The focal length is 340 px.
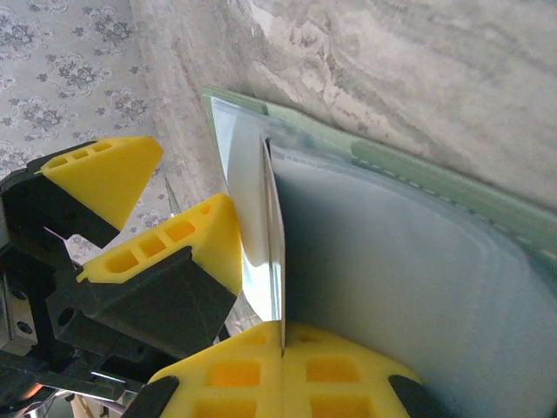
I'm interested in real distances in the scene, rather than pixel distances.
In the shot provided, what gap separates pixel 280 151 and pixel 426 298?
5.2cm

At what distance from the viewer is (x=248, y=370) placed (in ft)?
0.236

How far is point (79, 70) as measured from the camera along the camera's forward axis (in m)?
0.515

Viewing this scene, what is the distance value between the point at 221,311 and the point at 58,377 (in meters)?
0.064

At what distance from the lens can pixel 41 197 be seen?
0.604 feet

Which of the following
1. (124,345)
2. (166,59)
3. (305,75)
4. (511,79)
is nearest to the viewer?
(511,79)

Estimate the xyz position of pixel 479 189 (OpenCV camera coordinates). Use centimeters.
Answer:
(2.8, -0.3, 4.7)

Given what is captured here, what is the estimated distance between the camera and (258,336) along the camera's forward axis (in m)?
0.081

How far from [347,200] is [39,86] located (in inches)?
23.48

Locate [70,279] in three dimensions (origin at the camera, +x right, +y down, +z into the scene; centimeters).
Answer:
(-7.2, 2.4, 11.7)

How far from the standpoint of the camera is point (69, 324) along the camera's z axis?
0.343 ft

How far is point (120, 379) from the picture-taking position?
12.7cm

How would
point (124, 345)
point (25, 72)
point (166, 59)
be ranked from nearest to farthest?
1. point (124, 345)
2. point (166, 59)
3. point (25, 72)

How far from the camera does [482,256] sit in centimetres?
4.9

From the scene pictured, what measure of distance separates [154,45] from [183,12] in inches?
6.77

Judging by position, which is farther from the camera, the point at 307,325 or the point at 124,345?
the point at 124,345

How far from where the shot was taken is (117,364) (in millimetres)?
128

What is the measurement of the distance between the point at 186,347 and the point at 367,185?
0.346 feet

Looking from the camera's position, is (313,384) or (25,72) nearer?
(313,384)

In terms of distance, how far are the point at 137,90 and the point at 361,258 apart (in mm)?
590

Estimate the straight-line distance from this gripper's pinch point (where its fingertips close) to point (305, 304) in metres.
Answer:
0.011

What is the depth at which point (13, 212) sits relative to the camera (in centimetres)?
16.8

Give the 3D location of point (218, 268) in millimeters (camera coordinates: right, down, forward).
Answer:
(-23, 23, 131)

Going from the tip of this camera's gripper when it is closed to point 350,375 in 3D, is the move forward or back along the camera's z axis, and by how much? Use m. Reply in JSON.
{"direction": "back", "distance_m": 0.023}

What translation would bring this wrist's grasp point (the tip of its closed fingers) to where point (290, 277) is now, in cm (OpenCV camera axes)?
(0.2, -1.5, 0.8)

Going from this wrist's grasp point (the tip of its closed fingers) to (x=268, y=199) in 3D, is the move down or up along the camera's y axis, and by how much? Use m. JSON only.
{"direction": "up", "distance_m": 0.038}

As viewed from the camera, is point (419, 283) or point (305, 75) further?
point (305, 75)
